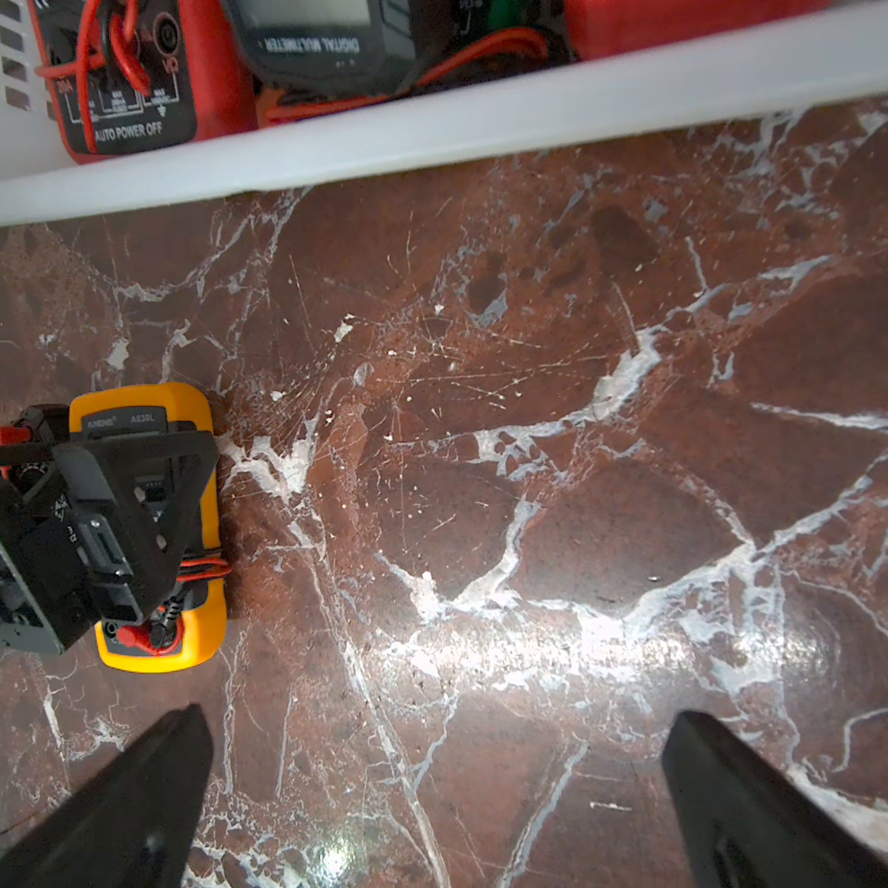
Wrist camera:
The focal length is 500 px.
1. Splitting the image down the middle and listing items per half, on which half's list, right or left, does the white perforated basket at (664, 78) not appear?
left
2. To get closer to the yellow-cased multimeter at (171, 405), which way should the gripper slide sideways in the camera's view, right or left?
left
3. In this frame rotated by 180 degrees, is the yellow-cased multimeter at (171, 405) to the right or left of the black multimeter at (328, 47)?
right
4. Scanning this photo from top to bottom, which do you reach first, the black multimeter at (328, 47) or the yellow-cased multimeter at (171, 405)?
the black multimeter
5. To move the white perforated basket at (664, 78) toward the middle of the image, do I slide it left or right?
left
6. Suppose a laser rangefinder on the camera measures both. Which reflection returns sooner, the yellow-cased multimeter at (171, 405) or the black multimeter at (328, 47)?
the black multimeter
